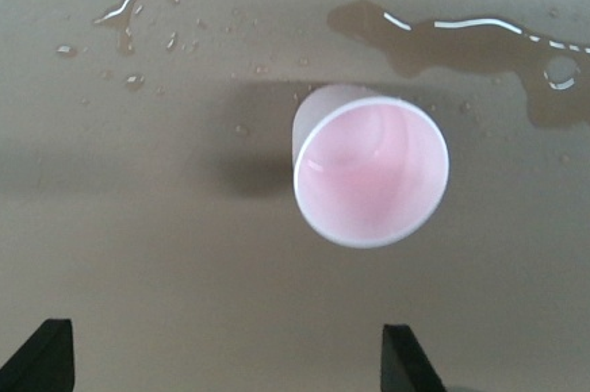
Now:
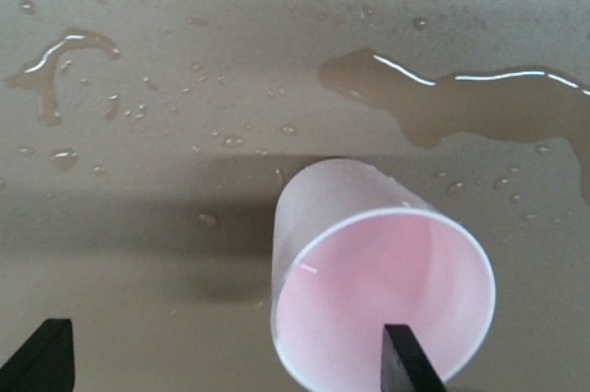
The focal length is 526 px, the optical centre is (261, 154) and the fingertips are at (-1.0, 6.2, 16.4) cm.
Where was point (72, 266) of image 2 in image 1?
[138, 168]
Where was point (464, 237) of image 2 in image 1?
[430, 125]
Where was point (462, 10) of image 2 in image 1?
out of view
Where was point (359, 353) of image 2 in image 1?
[355, 220]
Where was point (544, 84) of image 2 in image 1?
[498, 30]
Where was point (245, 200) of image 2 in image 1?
[270, 116]
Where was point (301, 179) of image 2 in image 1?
[313, 97]
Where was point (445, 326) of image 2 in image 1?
[415, 197]
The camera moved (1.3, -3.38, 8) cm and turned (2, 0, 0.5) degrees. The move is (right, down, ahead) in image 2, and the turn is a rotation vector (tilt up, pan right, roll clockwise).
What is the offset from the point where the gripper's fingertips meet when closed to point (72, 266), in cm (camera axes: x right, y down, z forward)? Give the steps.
Same point in image 1: (138, 168)
Lens distortion: small
Corrected for the turn = (138, 168) rotated by (-2, 0, -0.5) degrees = (138, 187)
Disparity in y = 187 - 266 = -79 px
Pixels from centre = 187 - 154 = 33 px
Depth = (focal length * move down - pixels from centre * move ahead) / disparity = (526 * (-3.38) - 33 * 8) / (-79) = (-1777.88 - 264) / (-79) = -2041.88 / (-79) = 25.8 cm
Right of the camera = (x - centre x) * depth / focal length = (72 - 261) * 25.8 / 526 = -9.3 cm
Down from the camera = (y - centre y) * depth / focal length = (266 - 154) * 25.8 / 526 = 5.5 cm
Offset = (right, down, depth) - fingertips = (-9.3, 5.5, 25.8) - (-1.0, 6.2, 16.4) = (-8.3, -0.7, 9.4) cm
Between the fingers? no
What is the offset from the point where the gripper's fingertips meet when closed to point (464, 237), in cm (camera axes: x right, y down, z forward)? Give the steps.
Same point in image 1: (430, 125)
Lens distortion: small
Corrected for the turn = (430, 125) rotated by (-2, 0, -0.5) degrees = (430, 142)
Disparity in y = 142 - 237 = -95 px
Pixels from centre = 142 - 154 = -12 px
Depth = (focal length * move down - pixels from centre * move ahead) / disparity = (526 * (-3.38) - (-12) * 8) / (-95) = (-1777.88 - (-96)) / (-95) = -1681.88 / (-95) = 17.7 cm
Right of the camera = (x - centre x) * depth / focal length = (464 - 261) * 17.7 / 526 = 6.8 cm
Down from the camera = (y - centre y) * depth / focal length = (237 - 154) * 17.7 / 526 = 2.8 cm
Offset = (right, down, depth) - fingertips = (6.8, 2.8, 17.7) - (-1.0, 6.2, 16.4) = (7.8, -3.4, 1.3) cm
Between the fingers? no
